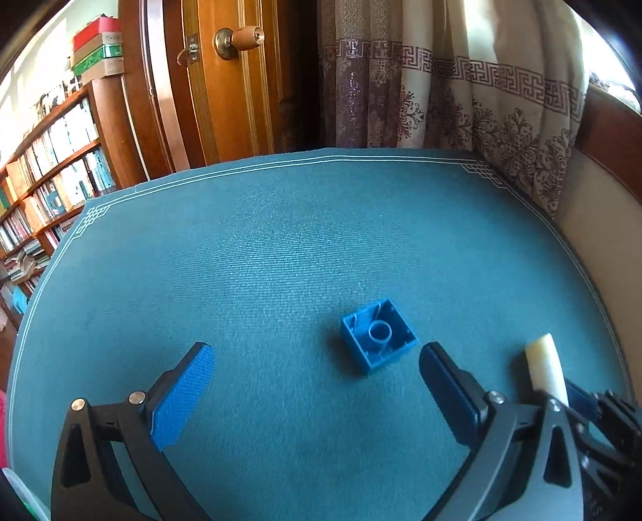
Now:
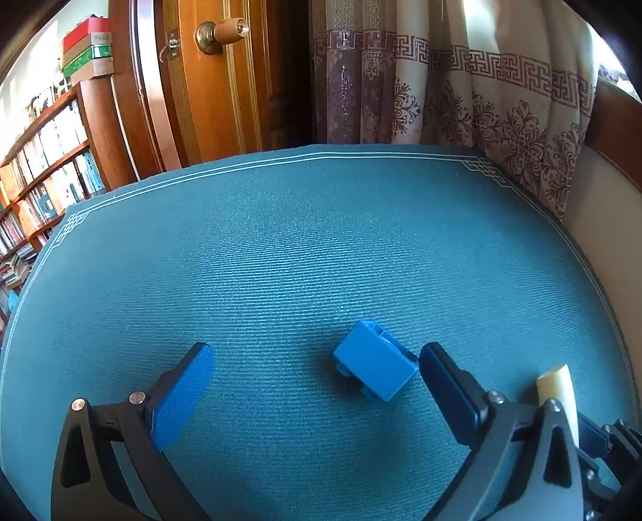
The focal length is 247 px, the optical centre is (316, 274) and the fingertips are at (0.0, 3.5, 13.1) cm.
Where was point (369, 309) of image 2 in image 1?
[371, 297]
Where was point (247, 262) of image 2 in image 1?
[256, 257]
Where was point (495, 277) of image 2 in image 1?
[490, 268]
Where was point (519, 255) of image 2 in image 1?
[513, 249]
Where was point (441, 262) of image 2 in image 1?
[441, 256]
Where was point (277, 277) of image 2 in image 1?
[286, 269]
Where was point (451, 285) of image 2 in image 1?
[449, 275]
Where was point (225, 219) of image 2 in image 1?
[236, 216]
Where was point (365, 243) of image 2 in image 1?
[370, 239]
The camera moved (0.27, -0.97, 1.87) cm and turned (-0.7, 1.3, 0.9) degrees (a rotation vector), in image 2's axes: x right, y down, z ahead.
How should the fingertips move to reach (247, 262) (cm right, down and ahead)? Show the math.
Match in image 1: (256, 257)
Lens distortion: small
With the camera's turn undone = (256, 257) rotated by (0.7, -1.3, -0.9) degrees = (250, 255)
Disparity in y = 255 - 262 = -7 px, too small to triangulate
Depth ≈ 17.1 cm
Right of the camera = (x - centre x) · depth / focal length = (247 - 316) · 17.1 / 247 = -4.8 cm
Down from the camera = (y - centre y) · depth / focal length = (262 - 274) · 17.1 / 247 = -0.8 cm
From the fingertips = (right, down, depth) - fingertips = (-4.8, -0.8, 17.1) - (0.0, 3.5, 13.1) = (-4.8, -4.3, 4.0) cm
Is that point where the fingertips would close? no
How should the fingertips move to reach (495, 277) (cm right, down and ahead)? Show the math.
Match in image 1: (490, 268)
Lens distortion: too large to triangulate
Depth ≈ 15.4 cm
Right of the camera ≈ 13.8 cm
Down from the camera ≈ 0.3 cm
From the fingertips = (right, down, depth) - fingertips = (13.8, 0.3, 15.4) - (0.0, 3.5, 13.1) = (13.8, -3.2, 2.3) cm
Is that point where the fingertips would close? no
